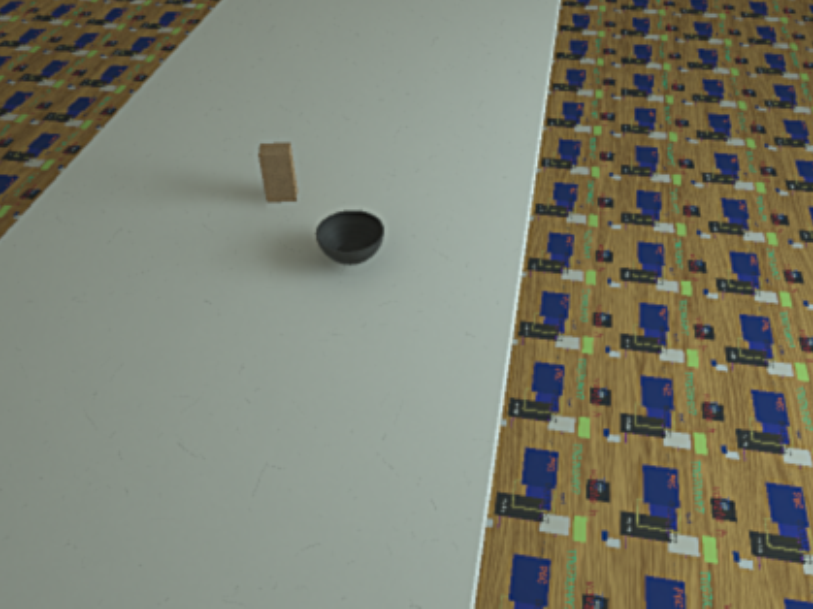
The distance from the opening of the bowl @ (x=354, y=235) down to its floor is 0.034 metres.
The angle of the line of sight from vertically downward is 46°.
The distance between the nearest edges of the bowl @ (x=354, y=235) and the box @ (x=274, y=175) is 0.093 metres.
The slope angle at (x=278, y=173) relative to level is 90°.
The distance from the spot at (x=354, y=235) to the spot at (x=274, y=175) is 0.135 metres.
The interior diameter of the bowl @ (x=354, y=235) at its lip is 0.076 metres.
